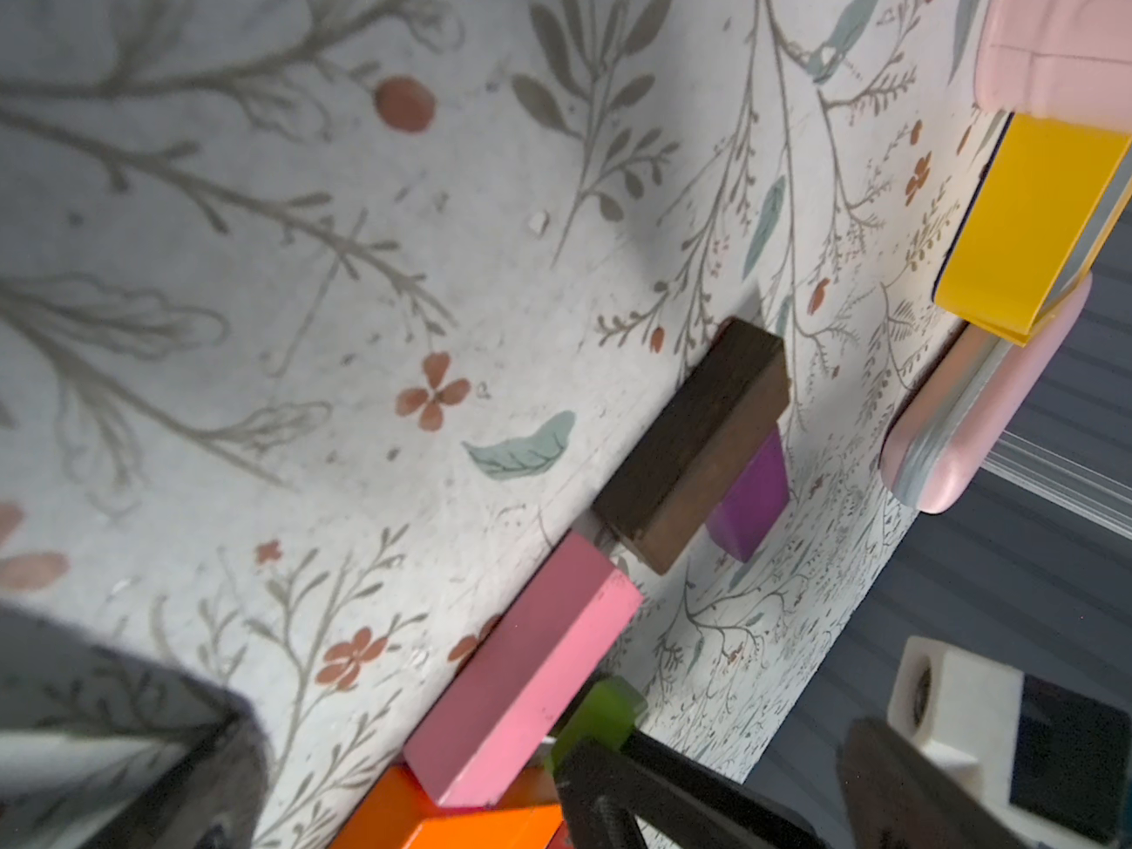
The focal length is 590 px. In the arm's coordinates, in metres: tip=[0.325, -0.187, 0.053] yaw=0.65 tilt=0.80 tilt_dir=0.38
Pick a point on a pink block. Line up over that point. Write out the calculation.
Pink block: pixel (497, 710)
Spot straight below the gripper: (427, 606)
Gap right in the image: about 0.004 m
Gap up in the image: about -0.027 m
Image right, in the arm's axes = (cos(yaw), sin(yaw)) = (cos(0.65), sin(0.65)) = (0.796, 0.605)
Image up, in the arm's axes = (-sin(yaw), cos(yaw)) = (-0.605, 0.796)
Move = gap right * image right + gap up * image up = 0.004 * (0.796, 0.605) + (-0.027) * (-0.605, 0.796) = (0.020, -0.019) m
Goal = tip + move = (0.325, -0.187) + (0.020, -0.019) = (0.345, -0.206) m
Distance to move = sqrt(0.020^2 + (-0.019)^2) = 0.028 m
Lined up already (within 0.02 m)? 0.028 >= 0.02, so no
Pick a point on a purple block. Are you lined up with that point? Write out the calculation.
Purple block: pixel (741, 521)
Spot straight below the gripper: (427, 606)
Gap right in the image: about 0.099 m
Gap up in the image: about -0.039 m (measured in the arm's xy plane; from this camera angle, the point appears above the landing spot)
Image right, in the arm's axes = (cos(yaw), sin(yaw)) = (cos(0.65), sin(0.65)) = (0.796, 0.605)
Image up, in the arm's axes = (-sin(yaw), cos(yaw)) = (-0.605, 0.796)
Move = gap right * image right + gap up * image up = 0.099 * (0.796, 0.605) + (-0.039) * (-0.605, 0.796) = (0.102, 0.029) m
Goal = tip + move = (0.325, -0.187) + (0.102, 0.029) = (0.427, -0.158) m
Distance to move = sqrt(0.102^2 + 0.029^2) = 0.106 m
Lined up (within 0.02 m)? 0.106 >= 0.02, so no
